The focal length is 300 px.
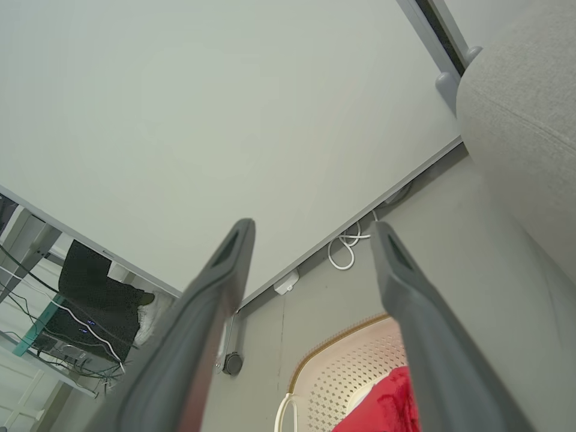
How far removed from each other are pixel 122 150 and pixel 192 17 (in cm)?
34.2

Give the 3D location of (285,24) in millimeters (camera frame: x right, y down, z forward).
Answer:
(-6, -381, 576)

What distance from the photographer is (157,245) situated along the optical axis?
0.88 meters

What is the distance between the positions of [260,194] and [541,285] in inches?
24.82

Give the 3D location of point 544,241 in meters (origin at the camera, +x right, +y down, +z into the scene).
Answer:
(0.311, 0.031, 0.323)

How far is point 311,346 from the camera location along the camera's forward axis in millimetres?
761

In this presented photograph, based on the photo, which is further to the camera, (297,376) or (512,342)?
(297,376)

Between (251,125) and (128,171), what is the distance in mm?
330

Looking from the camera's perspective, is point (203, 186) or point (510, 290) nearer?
point (510, 290)

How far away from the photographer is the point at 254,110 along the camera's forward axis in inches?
26.37

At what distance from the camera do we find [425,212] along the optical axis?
2.443 feet

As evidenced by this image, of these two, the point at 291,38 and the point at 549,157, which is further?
the point at 291,38

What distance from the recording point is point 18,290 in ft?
4.61

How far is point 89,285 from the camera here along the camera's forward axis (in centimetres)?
153.2

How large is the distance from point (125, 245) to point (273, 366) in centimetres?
54.4

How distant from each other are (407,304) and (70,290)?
1.78 meters

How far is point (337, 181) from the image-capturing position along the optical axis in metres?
0.77

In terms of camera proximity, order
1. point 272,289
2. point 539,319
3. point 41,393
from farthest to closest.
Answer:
point 41,393
point 272,289
point 539,319

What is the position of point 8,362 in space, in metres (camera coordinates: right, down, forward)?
(-1.822, 0.956, 1.965)

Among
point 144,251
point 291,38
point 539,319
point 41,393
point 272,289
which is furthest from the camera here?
point 41,393

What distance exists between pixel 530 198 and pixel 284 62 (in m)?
0.52

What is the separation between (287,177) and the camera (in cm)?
76.2

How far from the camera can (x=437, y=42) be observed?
59.2cm
